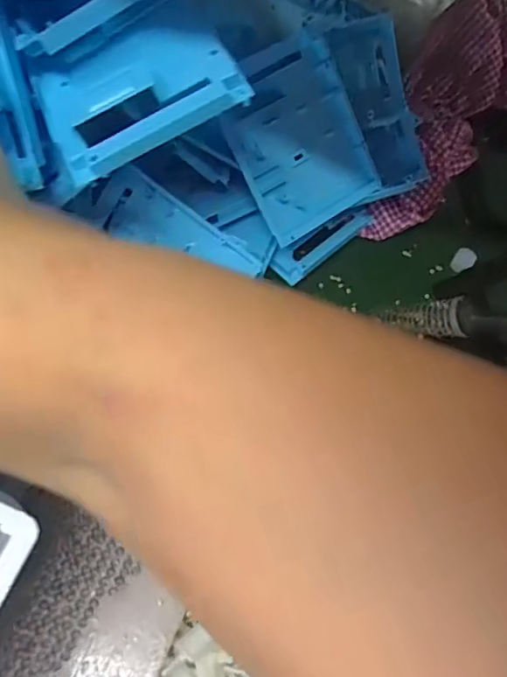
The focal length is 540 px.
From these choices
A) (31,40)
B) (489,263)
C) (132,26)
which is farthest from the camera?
(489,263)

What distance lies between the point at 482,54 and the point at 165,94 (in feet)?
1.615

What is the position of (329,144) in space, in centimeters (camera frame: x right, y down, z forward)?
(7.2, -18.6, 52.1)

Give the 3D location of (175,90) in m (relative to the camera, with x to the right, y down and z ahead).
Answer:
(-0.049, -0.154, 0.338)

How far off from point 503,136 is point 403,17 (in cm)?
19.5

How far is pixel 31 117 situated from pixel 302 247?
0.313 meters

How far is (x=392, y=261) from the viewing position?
1.977 ft

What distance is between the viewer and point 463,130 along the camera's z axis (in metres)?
0.641

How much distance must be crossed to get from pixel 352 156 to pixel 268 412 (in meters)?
0.468

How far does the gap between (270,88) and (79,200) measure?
0.201m

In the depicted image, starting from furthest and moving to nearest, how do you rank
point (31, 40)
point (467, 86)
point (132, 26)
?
point (467, 86)
point (132, 26)
point (31, 40)

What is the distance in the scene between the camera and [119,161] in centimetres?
34.8

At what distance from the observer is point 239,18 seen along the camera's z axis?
48.9 cm

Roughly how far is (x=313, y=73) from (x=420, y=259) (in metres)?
0.228

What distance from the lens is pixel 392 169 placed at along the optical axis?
55.6 centimetres

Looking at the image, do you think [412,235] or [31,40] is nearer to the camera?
[31,40]

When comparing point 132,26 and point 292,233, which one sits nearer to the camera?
point 132,26

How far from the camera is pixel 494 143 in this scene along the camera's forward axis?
2.274ft

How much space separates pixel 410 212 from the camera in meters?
0.591

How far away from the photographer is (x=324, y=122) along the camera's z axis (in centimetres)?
51.7

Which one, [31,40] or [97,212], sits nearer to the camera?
[31,40]

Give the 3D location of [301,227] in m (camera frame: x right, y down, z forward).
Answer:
(0.045, -0.106, 0.519)

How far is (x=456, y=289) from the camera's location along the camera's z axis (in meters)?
0.585
